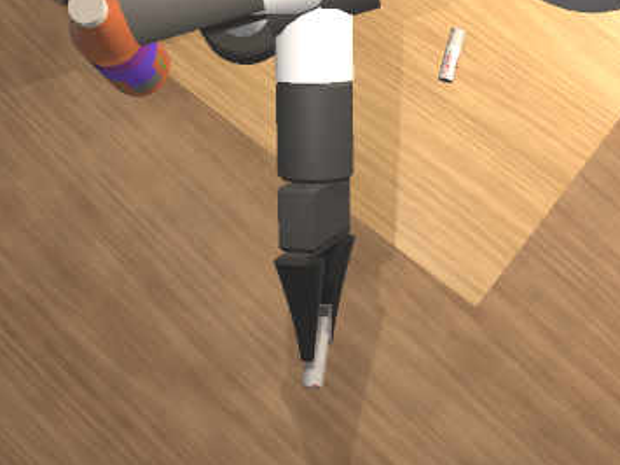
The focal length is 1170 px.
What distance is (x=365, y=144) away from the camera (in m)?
1.099

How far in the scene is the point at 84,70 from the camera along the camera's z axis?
3.722ft

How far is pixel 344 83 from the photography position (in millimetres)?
776

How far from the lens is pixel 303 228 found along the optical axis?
771mm

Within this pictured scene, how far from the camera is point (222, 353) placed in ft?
3.569

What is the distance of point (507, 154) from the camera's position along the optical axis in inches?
42.76

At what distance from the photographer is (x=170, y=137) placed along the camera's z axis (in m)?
1.118

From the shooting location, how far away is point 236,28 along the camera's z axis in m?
1.063
